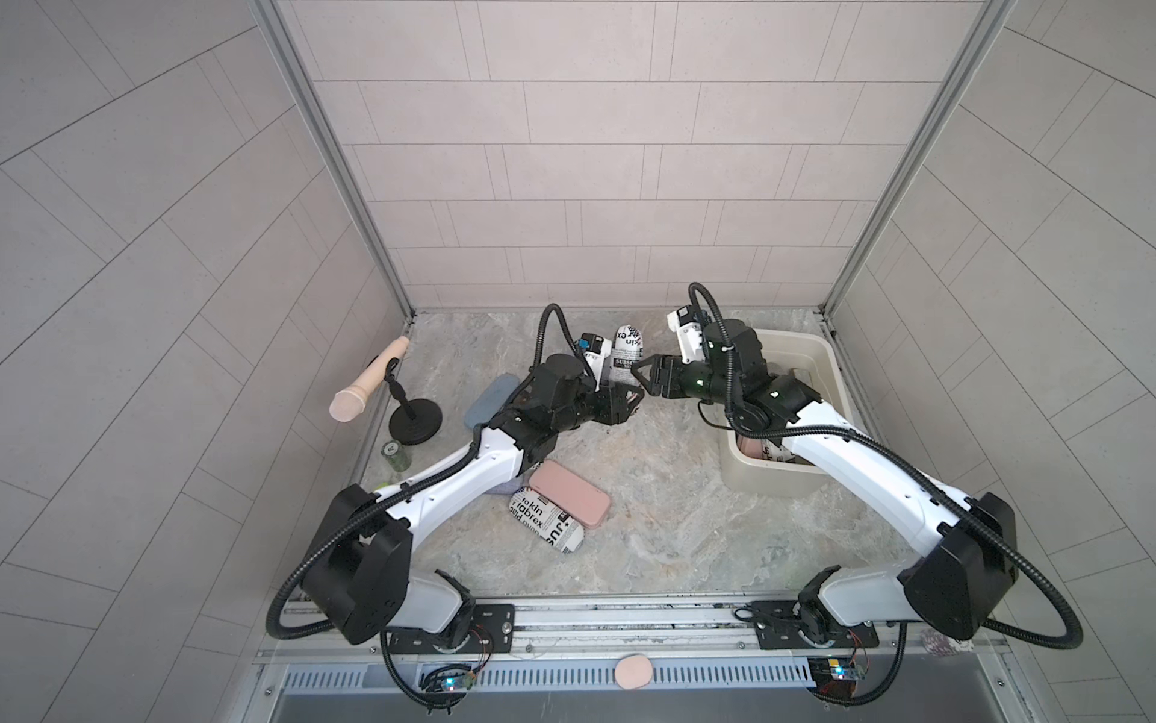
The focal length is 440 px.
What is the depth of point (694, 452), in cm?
95.4
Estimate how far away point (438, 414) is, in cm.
100.5
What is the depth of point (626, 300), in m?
1.254
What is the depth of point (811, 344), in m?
0.924
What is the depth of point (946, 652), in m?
0.683
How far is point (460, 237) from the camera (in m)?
1.086
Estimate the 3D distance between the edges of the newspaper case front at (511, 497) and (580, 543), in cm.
15.8
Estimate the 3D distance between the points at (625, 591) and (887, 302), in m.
0.846
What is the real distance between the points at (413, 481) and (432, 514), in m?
0.043
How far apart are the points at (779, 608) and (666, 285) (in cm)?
77.1
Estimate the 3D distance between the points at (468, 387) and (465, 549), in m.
0.373
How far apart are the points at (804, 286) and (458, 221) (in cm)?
91.6
